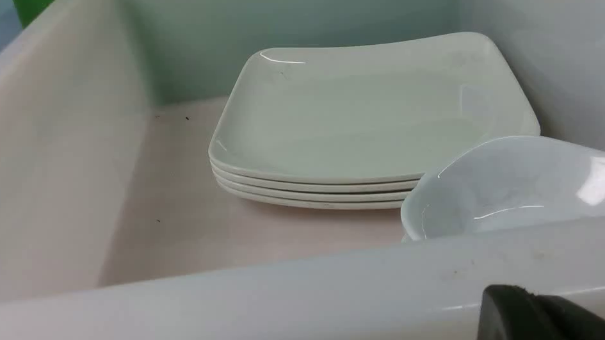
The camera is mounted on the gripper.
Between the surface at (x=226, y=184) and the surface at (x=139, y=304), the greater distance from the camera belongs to the surface at (x=226, y=184).
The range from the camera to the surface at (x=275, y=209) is 0.433 m.
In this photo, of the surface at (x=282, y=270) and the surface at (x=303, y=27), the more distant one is the surface at (x=303, y=27).
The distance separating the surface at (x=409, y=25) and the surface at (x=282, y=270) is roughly 0.492 m.
